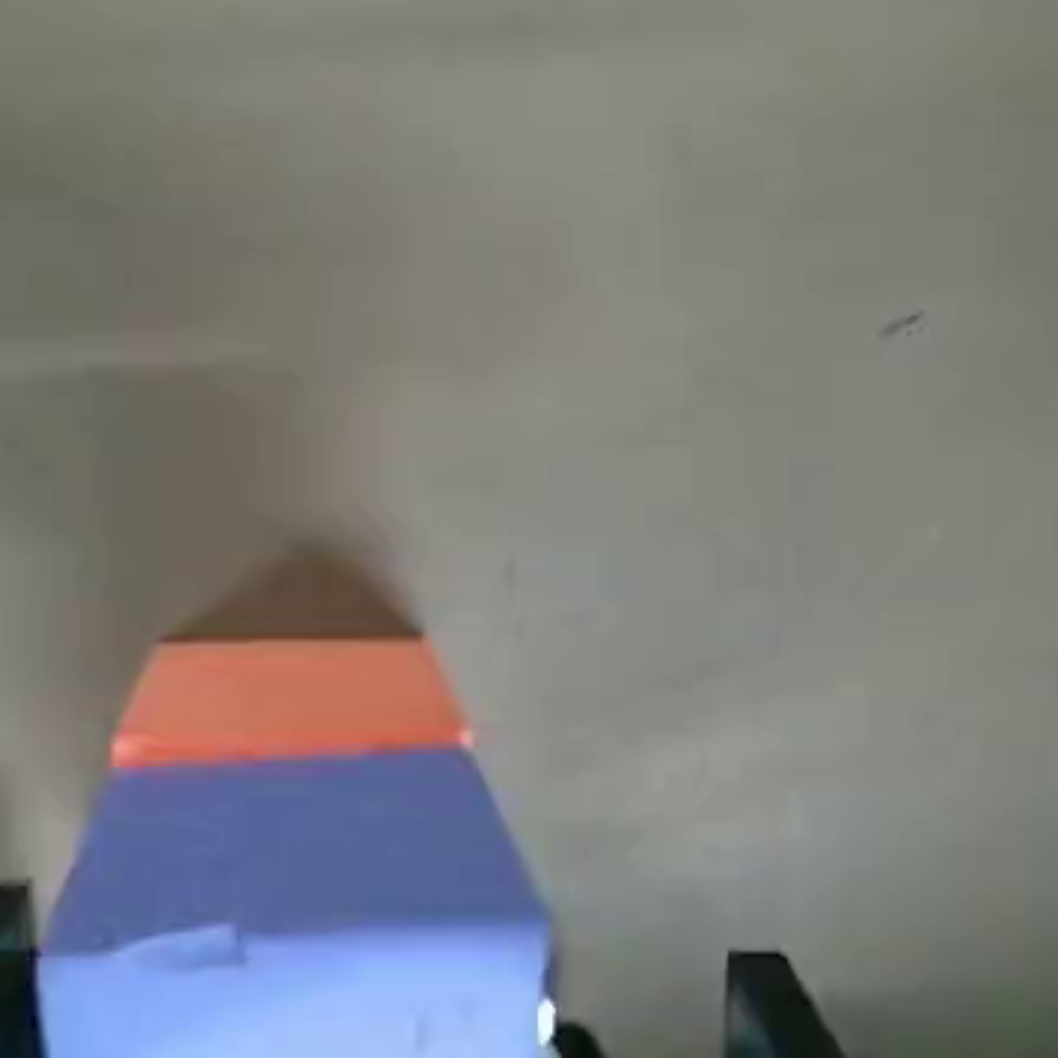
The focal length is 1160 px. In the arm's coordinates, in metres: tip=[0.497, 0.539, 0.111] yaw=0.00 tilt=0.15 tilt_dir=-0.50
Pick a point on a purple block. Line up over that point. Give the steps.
Purple block: pixel (292, 967)
Spot straight below the gripper: (395, 960)
Offset right in the image ≈ -0.013 m
Offset up in the image ≈ 0.018 m
Image right, in the arm's axes = (cos(yaw), sin(yaw)) = (cos(0.00), sin(0.00)) = (1.000, 0.000)
Image up, in the arm's axes = (-sin(yaw), cos(yaw)) = (0.000, 1.000)
Move = offset right × image right + offset up × image up = -0.013 × (1.000, 0.000) + 0.018 × (0.000, 1.000) = (-0.013, 0.018) m
New position = tip + move = (0.497, 0.539) + (-0.013, 0.018) = (0.484, 0.557) m
Distance to move = √((-0.013)² + 0.018²) = 0.022 m
Already lined up (within 0.02 m)? 0.022 ≥ 0.02, so no
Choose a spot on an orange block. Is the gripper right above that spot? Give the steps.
Orange block: pixel (280, 699)
Spot straight below the gripper: (395, 960)
Offset right in the image ≈ -0.016 m
Offset up in the image ≈ 0.019 m
Image right, in the arm's axes = (cos(yaw), sin(yaw)) = (cos(0.00), sin(0.00)) = (1.000, 0.000)
Image up, in the arm's axes = (-sin(yaw), cos(yaw)) = (0.000, 1.000)
Move = offset right × image right + offset up × image up = -0.016 × (1.000, 0.000) + 0.019 × (0.000, 1.000) = (-0.016, 0.019) m
New position = tip + move = (0.497, 0.539) + (-0.016, 0.019) = (0.481, 0.558) m
Distance to move = √((-0.016)² + 0.019²) = 0.025 m
Lined up (within 0.02 m)? 0.025 ≥ 0.02, so no
